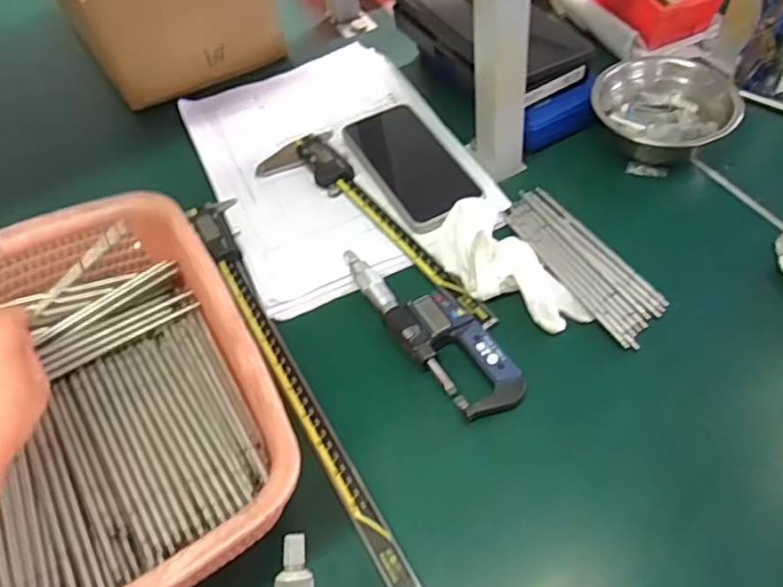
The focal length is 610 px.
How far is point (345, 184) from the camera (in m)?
0.517
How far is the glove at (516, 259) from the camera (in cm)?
48.8
